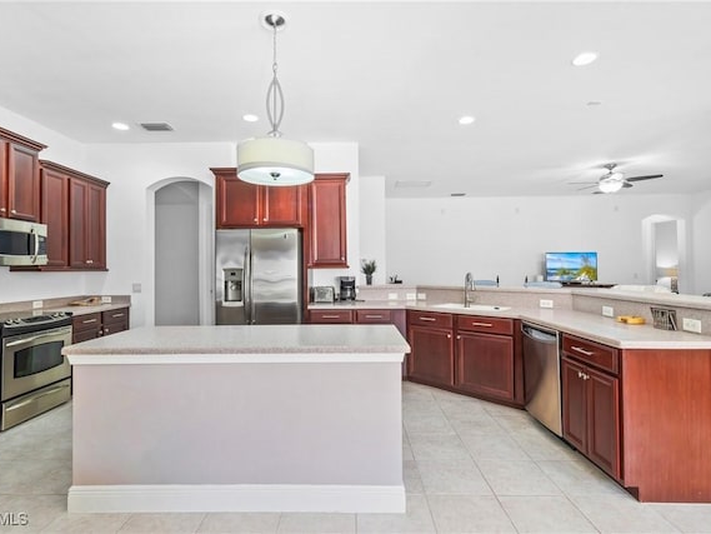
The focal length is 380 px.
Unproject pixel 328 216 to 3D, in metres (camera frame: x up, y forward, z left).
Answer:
(0.58, 4.40, 0.32)

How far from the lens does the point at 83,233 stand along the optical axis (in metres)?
4.10

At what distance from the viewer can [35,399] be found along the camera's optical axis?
10.4 ft

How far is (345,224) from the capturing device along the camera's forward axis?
174 inches

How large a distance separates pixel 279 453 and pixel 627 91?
4.05 m

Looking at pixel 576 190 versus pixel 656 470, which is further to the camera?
pixel 576 190

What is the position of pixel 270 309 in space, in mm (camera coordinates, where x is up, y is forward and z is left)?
(-458, 4069, 921)

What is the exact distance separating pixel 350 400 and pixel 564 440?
6.06 ft

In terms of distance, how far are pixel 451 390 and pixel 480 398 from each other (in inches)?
12.0

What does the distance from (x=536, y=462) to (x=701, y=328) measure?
50.1 inches

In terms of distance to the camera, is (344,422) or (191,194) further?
(191,194)

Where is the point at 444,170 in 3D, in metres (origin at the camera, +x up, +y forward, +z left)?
(1.53, 6.10, -1.40)

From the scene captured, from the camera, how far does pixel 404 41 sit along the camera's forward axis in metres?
2.60

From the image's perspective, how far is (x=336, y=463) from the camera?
6.69 feet

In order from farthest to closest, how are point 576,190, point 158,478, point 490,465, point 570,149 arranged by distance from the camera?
point 576,190, point 570,149, point 490,465, point 158,478

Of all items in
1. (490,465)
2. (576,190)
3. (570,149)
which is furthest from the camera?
(576,190)

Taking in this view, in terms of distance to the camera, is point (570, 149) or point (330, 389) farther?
point (570, 149)

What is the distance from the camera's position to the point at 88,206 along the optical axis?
4.17 m

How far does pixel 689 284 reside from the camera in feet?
27.7

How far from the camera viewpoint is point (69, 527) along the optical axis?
1.86 m

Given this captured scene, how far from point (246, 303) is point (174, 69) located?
224cm

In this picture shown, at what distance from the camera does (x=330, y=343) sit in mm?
2018

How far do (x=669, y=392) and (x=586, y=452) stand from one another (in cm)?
64
